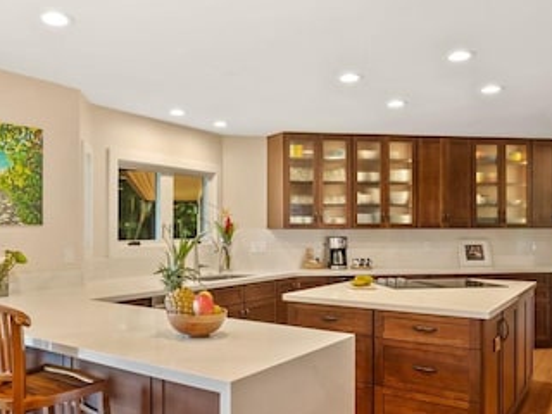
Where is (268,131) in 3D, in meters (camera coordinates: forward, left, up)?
(5.64, 0.09, 0.75)

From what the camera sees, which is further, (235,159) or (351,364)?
(235,159)

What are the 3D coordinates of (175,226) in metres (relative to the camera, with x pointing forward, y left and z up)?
(5.21, 1.00, -0.20)

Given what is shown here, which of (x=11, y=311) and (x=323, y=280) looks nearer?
(x=11, y=311)

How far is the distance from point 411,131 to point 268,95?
2.18 meters

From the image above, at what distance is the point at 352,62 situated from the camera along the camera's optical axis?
3457 mm

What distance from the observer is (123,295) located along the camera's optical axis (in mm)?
3482

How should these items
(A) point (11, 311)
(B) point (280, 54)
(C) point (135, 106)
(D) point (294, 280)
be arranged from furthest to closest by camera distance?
(D) point (294, 280)
(C) point (135, 106)
(B) point (280, 54)
(A) point (11, 311)

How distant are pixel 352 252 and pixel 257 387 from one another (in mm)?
4738

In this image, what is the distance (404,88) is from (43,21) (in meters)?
2.51

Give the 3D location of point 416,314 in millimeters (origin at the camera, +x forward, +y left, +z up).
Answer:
(2973, -774, -605)

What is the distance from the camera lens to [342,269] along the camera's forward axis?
226 inches

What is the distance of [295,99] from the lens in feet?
14.2

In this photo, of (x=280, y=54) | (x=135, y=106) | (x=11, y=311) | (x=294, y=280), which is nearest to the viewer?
(x=11, y=311)

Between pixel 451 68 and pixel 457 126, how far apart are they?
2098 mm

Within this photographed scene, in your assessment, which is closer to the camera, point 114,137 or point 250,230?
point 114,137

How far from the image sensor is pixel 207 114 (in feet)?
15.6

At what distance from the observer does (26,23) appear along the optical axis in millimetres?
2688

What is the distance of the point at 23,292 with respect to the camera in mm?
3336

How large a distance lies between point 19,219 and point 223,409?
2531 mm

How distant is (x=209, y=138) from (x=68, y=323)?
11.7 ft

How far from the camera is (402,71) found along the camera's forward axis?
12.0ft

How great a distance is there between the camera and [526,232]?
6.48 meters
